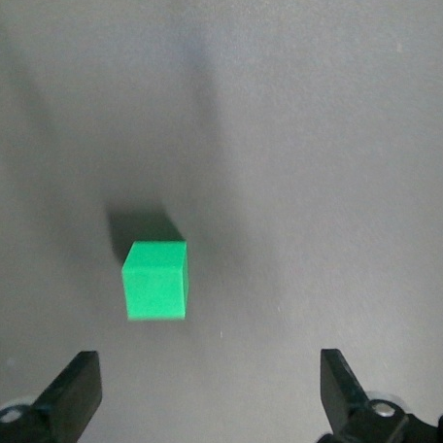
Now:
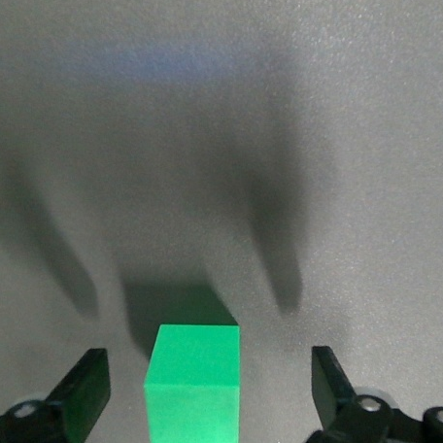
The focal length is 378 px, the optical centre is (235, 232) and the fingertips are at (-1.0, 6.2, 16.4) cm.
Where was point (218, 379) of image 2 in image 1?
[170, 265]
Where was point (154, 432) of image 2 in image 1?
[130, 304]
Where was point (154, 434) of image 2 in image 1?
[130, 306]
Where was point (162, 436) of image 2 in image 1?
[135, 308]
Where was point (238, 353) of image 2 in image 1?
[185, 255]
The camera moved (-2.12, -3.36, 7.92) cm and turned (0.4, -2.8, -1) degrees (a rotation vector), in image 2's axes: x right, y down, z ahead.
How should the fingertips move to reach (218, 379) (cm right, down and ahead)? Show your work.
Same point in image 1: (170, 265)
Lens distortion: small
Corrected for the turn = (170, 265) rotated by (-0.4, 2.8, 1) degrees = (188, 266)
Parallax in y = 266 − 379 = -113 px
Pixels from centre = 266 − 232 = 34 px
Depth = (focal length × move down − pixels from centre × move ahead) ÷ parallax = (378 × (-3.36) − 34 × 7.92) ÷ (-113) = (-1270.08 − 269.28) ÷ (-113) = -1539.36 ÷ (-113) = 13.6 cm
Right of the camera = (x − centre x) × depth ÷ focal length = (218 − 235) × 13.6 ÷ 378 = -0.6 cm
Down from the camera = (y − centre y) × depth ÷ focal length = (379 − 232) × 13.6 ÷ 378 = 5.3 cm
From the fingertips = (right, down, depth) − fingertips = (-0.6, 5.3, 13.6) − (-1.0, 6.2, 16.4) = (0.4, -0.9, -2.8) cm
If I closed now, would that point be between the fingertips? maybe
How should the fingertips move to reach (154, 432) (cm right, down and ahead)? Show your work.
Same point in image 1: (130, 304)
Lens distortion: small
Corrected for the turn = (130, 304) rotated by (-0.4, 2.8, 1) degrees = (148, 304)
Parallax in y = 304 − 432 = -128 px
Pixels from centre = 304 − 232 = 72 px
Depth = (focal length × move down − pixels from centre × move ahead) ÷ parallax = (378 × (-3.36) − 72 × 7.92) ÷ (-128) = (-1270.08 − 570.24) ÷ (-128) = -1840.32 ÷ (-128) = 14.4 cm
Right of the camera = (x − centre x) × depth ÷ focal length = (154 − 235) × 14.4 ÷ 378 = -3.1 cm
Down from the camera = (y − centre y) × depth ÷ focal length = (432 − 232) × 14.4 ÷ 378 = 7.6 cm
From the fingertips = (right, down, depth) − fingertips = (-3.1, 7.6, 14.4) − (-1.0, 6.2, 16.4) = (-2.1, 1.4, -2.0) cm
If I closed now, would that point be between the fingertips? maybe
